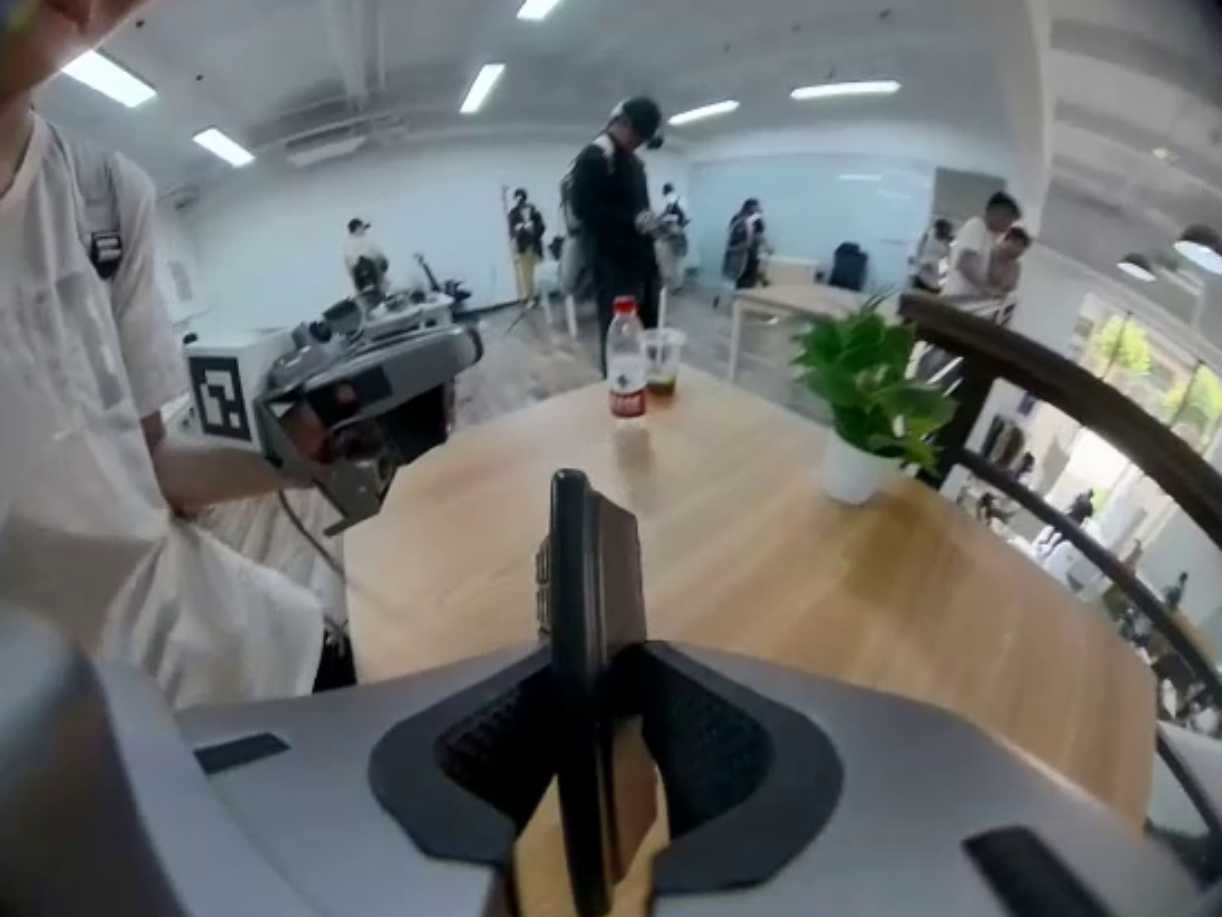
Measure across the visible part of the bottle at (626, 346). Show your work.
Actual span ≈ 20.0 cm
Opposite edges: (626, 295), (626, 425)
Span in pixels = 425 - 295 = 130 px
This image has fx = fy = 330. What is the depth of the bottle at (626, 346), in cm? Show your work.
Depth = focal length × actual span / span in pixels = 330 × 20.0 / 130 = 50.8 cm
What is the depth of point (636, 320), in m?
0.468
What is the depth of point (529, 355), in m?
2.716
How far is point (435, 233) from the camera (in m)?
2.996
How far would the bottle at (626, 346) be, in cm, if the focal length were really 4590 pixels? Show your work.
Depth = focal length × actual span / span in pixels = 4590 × 20.0 / 130 = 706.2 cm
